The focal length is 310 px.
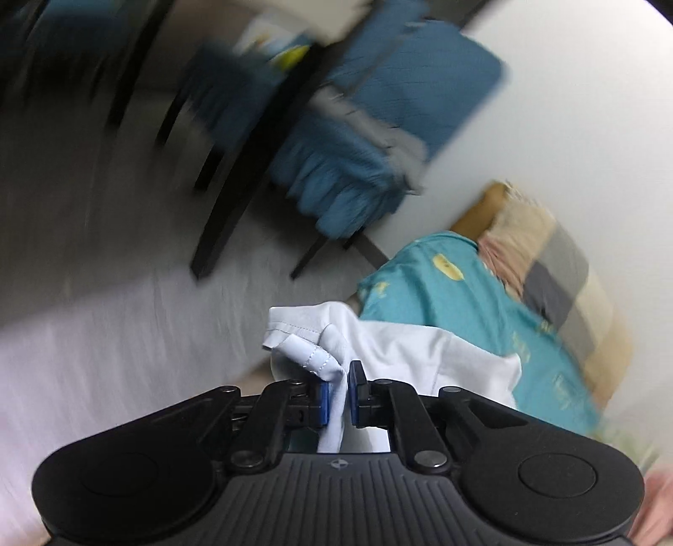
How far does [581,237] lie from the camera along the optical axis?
802mm

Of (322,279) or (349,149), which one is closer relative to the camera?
(349,149)

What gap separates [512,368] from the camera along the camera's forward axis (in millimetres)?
217

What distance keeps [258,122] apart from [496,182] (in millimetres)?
746

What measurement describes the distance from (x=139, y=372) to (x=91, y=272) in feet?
0.828

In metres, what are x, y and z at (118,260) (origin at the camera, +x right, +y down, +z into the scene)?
(-0.504, -0.075, 0.583)

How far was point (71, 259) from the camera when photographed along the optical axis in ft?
1.622

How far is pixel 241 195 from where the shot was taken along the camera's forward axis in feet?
1.839

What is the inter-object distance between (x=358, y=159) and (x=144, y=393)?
25.97 inches

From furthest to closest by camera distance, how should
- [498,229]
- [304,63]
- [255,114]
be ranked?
[498,229]
[255,114]
[304,63]

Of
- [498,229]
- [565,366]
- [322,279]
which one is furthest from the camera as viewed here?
[322,279]

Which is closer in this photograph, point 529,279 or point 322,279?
point 529,279

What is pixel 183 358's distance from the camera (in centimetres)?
56.7

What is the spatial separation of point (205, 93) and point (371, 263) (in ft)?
2.813

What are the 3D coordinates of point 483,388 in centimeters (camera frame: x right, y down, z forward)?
(10.7, 7.1, 21.0)

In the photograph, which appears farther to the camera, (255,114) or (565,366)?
(255,114)

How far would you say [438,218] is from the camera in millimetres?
1040

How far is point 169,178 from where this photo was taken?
834 millimetres

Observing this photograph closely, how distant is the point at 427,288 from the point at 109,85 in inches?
57.51

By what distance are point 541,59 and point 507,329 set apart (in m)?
0.966

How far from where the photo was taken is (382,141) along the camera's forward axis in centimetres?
68.3

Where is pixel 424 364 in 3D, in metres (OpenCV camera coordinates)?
(0.061, 0.052, 0.217)

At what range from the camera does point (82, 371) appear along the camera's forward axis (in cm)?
40.4
